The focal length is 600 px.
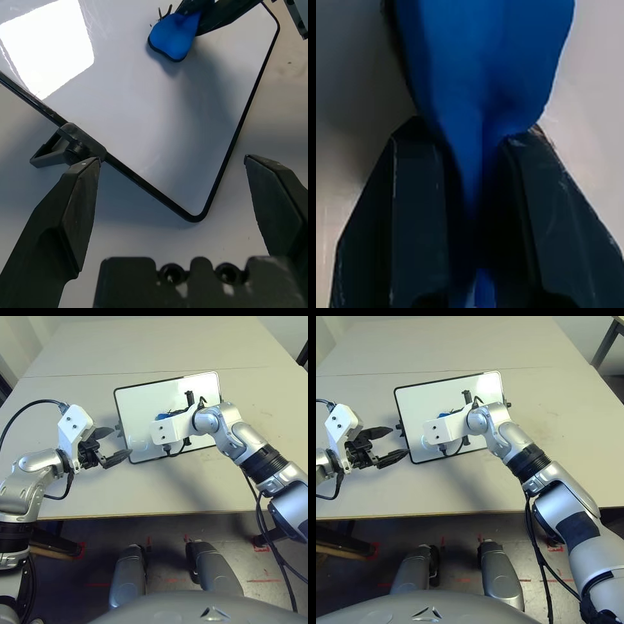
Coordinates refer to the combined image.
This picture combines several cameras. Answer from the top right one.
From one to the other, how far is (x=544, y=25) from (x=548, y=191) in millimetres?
34

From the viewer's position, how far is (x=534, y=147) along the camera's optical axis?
109 millimetres

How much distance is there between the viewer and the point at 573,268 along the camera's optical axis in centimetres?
8.6

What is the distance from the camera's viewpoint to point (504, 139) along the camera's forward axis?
113 mm

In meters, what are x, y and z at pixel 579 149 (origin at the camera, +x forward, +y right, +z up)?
(0.156, 0.027, 0.001)

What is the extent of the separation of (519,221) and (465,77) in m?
0.030

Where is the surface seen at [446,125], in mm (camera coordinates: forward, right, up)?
(109, -4, 5)

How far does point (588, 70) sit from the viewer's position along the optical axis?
0.146 meters

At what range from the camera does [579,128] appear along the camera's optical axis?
15.3 centimetres

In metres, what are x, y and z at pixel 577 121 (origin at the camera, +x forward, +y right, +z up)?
(0.152, 0.026, 0.008)

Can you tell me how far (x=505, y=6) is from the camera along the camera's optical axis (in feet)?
0.364

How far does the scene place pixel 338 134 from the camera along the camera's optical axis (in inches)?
5.15

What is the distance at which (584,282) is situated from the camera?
0.277 ft

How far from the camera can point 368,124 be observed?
13.2 cm

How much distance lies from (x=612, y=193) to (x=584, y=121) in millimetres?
25
